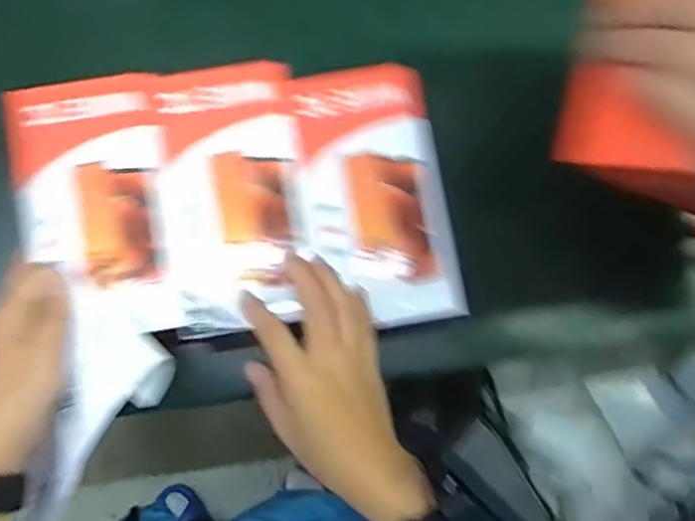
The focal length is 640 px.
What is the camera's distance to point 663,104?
266mm

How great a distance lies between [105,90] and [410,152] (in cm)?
21.4

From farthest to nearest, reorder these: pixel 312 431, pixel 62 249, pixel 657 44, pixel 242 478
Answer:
1. pixel 242 478
2. pixel 62 249
3. pixel 312 431
4. pixel 657 44

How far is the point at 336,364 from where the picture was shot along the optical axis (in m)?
0.37

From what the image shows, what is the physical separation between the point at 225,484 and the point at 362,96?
0.86 metres

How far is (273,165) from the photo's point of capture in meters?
0.43

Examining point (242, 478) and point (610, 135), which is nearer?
point (610, 135)

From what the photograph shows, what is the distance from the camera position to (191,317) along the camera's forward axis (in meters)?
0.42

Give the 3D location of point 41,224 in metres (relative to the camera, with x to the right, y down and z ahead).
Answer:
(-0.202, -0.024, 0.419)

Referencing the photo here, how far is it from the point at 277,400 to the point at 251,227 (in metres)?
0.12

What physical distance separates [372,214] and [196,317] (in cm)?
13.8

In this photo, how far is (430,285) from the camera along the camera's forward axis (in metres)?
0.43

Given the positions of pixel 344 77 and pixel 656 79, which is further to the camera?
pixel 344 77

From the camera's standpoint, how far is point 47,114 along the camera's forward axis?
16.97 inches

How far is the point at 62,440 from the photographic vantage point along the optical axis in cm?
36.8

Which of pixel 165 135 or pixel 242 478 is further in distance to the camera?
pixel 242 478

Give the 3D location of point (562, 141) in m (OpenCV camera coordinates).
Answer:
(0.100, -0.055, 0.299)

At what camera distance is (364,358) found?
380 mm

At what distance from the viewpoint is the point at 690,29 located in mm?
259

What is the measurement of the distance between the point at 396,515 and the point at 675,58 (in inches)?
10.21

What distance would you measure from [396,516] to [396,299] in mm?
139

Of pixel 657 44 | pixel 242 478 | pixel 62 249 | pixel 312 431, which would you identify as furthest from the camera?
pixel 242 478

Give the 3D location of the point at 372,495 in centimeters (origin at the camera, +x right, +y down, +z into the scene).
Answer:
(1.3, 12.7, 34.5)
